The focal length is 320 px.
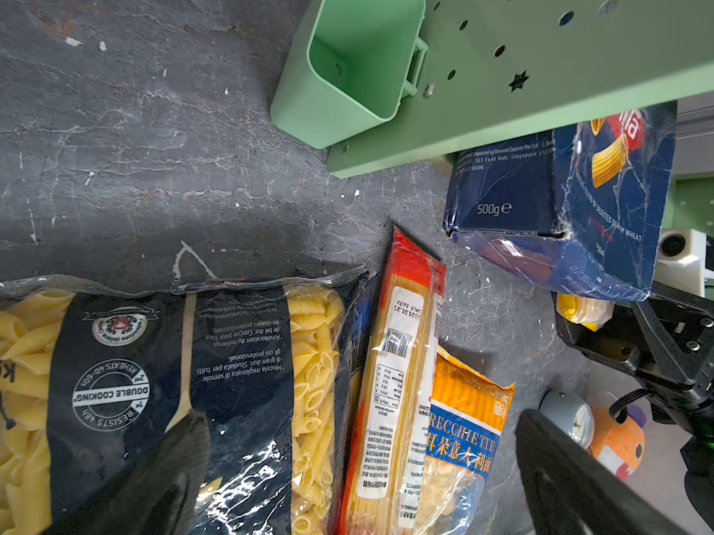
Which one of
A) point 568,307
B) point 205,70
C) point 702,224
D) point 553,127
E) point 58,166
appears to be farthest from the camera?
point 702,224

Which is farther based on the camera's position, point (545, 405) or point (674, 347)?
point (545, 405)

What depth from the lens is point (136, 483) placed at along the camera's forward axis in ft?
0.233

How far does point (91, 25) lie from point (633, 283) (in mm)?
371

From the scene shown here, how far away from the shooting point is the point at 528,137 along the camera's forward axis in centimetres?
14.8

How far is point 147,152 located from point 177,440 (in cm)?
19.7

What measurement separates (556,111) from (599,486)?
119mm

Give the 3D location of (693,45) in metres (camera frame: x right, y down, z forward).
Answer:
(0.101, -0.063, 0.089)

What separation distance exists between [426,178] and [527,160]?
0.210 m

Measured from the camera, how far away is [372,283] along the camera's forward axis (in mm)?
318

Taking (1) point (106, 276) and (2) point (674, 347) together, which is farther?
(2) point (674, 347)

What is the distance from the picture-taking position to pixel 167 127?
0.218 m

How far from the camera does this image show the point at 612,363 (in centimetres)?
28.5

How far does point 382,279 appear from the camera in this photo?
33.1 centimetres

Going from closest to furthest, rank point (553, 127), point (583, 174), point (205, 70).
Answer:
point (553, 127), point (583, 174), point (205, 70)

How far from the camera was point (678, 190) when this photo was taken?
0.460 meters

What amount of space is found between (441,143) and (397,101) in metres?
0.044

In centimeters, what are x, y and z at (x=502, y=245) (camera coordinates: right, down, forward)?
(7.9, -1.2, 16.8)

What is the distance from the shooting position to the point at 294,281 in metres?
0.214

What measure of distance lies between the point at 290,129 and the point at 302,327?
0.468 ft

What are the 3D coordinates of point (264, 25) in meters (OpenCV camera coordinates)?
(-0.073, -0.180, 0.244)

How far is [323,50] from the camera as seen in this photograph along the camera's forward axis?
0.262m
